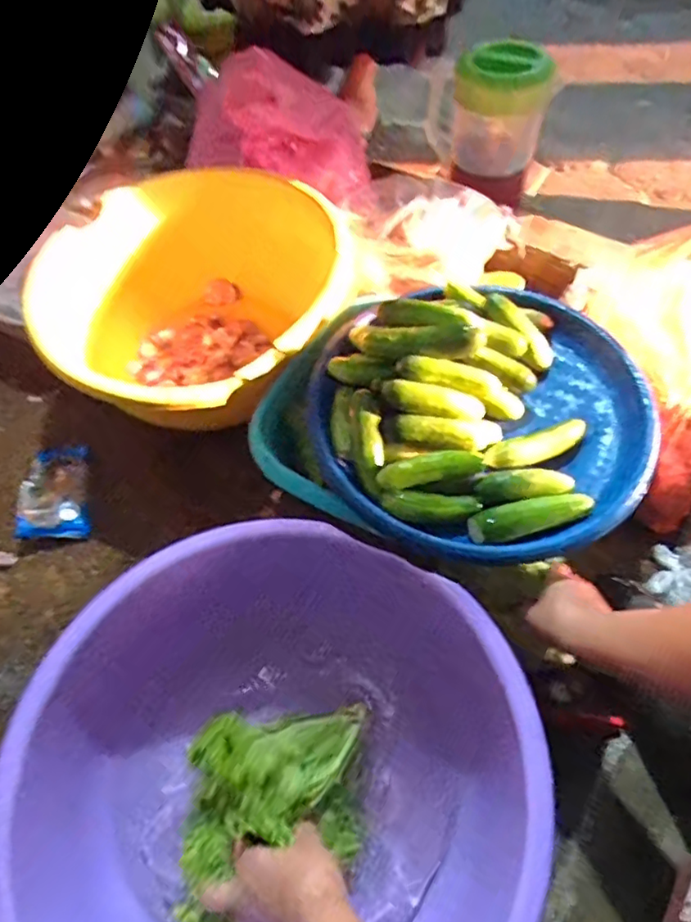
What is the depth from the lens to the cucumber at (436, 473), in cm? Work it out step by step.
Edges: (376, 480), (482, 459)
True size parallel to the image plane ≈ 11.3 cm
Size in pixels = √((482 − 376)² + (480 − 459)²) = 108 px
Focal length ≈ 590 px
Distance = focal length × true size / size in pixels = 590 × 11.3 / 108 = 61.7 cm
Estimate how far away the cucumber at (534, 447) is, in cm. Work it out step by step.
Edges: (482, 463), (586, 430)
True size parallel to the image plane ≈ 11.8 cm
Size in pixels = √((586 − 482)² + (463 − 430)²) = 109 px
Distance = focal length × true size / size in pixels = 590 × 11.8 / 109 = 63.9 cm
